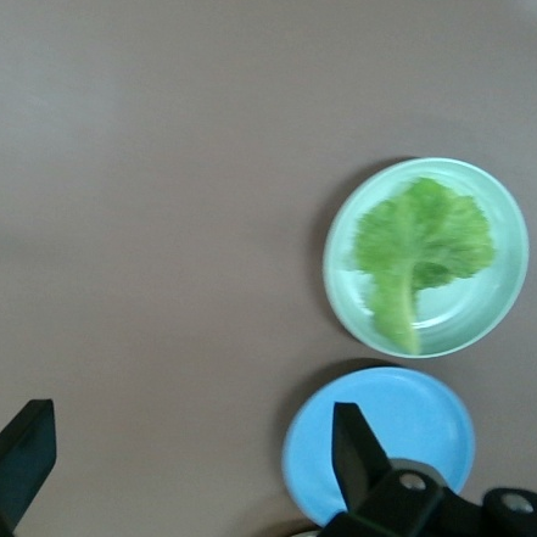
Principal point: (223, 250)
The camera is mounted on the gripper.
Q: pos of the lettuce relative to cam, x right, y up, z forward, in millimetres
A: (194, 10, 456)
